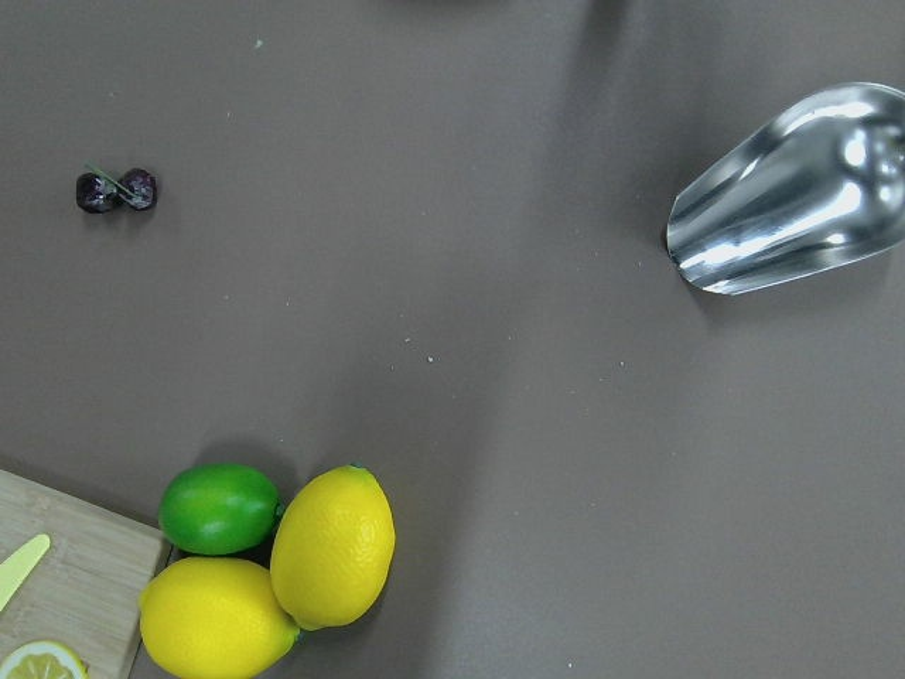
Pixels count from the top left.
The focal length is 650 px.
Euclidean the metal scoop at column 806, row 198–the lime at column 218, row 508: 38.2 cm.
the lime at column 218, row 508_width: 6.8 cm.
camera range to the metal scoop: 38.0 cm.
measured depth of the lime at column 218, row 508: 37.0 cm.
